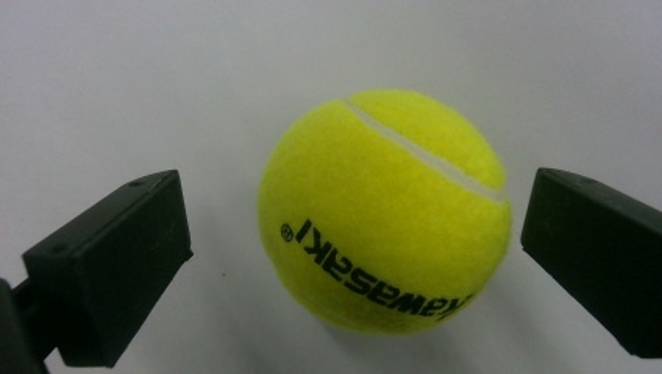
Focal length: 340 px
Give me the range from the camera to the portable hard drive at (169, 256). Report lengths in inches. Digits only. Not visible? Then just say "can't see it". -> can't see it
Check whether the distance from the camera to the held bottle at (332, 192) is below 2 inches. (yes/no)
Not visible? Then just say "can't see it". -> can't see it
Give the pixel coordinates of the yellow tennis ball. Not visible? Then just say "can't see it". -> (383, 211)
